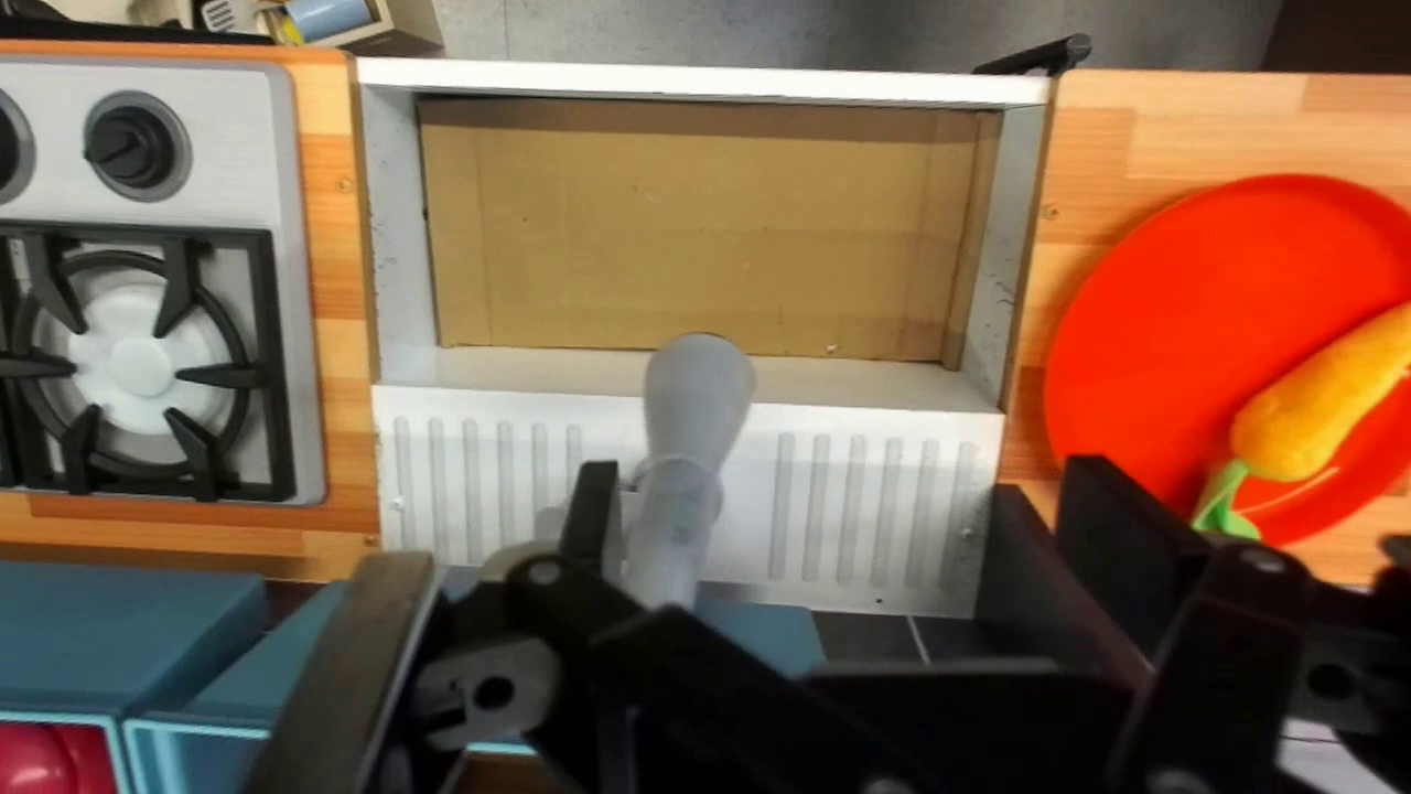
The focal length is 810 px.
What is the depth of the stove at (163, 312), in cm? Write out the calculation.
Physical size ≈ 21.0 cm
Edge pixels: (163, 63), (163, 497)
Apparent size = 497 - 63 = 434 px
Distance from the camera = focal length * physical size / apparent size = 810 * 21.0 / 434 = 39.2 cm
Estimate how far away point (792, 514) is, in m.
0.429
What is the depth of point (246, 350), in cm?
39.6
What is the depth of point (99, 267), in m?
0.379
